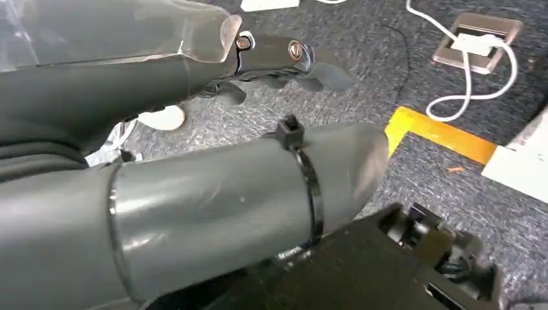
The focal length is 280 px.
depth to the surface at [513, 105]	42.1 centimeters.
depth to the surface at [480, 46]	45.6 centimeters.
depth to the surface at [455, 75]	47.0 centimeters.
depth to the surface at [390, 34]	54.6 centimeters.
